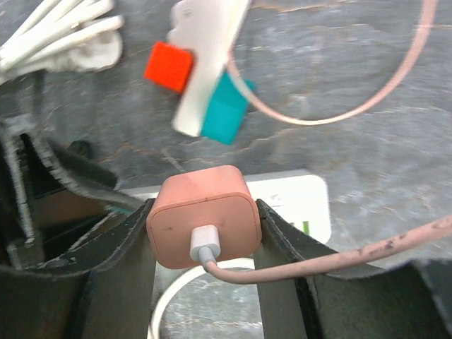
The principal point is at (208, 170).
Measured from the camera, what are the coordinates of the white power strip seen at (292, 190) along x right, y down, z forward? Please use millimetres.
(55, 13, 199)
